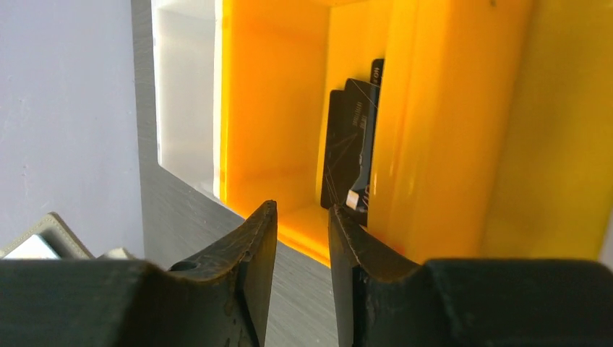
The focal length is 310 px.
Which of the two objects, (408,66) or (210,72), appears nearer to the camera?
(408,66)

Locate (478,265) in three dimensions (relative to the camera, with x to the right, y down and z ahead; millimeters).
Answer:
(19, 10, 34)

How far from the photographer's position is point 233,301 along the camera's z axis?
65mm

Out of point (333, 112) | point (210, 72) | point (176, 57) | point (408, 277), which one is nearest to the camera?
point (408, 277)

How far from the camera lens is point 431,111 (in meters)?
0.097

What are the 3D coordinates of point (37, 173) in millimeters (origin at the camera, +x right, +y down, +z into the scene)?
(-496, -1, 566)

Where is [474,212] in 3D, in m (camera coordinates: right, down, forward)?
(0.077, 0.018, 0.145)

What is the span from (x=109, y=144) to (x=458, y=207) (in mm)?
689

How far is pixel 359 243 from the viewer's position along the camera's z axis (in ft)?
0.305

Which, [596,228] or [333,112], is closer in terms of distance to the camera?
[596,228]

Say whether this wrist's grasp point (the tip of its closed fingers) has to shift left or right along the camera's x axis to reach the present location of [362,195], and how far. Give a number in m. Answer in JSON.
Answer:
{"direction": "right", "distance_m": 0.038}

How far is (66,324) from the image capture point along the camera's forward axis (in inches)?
1.19

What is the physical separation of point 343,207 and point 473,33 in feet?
0.448

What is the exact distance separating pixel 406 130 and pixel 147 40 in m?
0.541

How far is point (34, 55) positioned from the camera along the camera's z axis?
529 millimetres

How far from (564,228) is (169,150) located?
28.3 cm

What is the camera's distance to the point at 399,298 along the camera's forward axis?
0.047 metres

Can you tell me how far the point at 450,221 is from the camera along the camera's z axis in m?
0.128

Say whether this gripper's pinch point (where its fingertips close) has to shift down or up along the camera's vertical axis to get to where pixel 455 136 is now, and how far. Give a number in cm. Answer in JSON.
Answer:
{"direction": "up", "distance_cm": 3.0}

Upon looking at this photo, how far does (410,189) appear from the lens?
104 millimetres

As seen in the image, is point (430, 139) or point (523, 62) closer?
point (430, 139)

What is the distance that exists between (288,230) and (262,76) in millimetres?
100

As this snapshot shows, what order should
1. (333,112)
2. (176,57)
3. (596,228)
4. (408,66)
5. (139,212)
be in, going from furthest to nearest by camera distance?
(139,212), (176,57), (333,112), (596,228), (408,66)

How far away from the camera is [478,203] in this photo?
0.474ft

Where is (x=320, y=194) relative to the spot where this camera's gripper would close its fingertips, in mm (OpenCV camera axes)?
(12, -2, 88)

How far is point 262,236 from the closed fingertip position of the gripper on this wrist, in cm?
4.8

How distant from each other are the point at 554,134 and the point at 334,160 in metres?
0.124
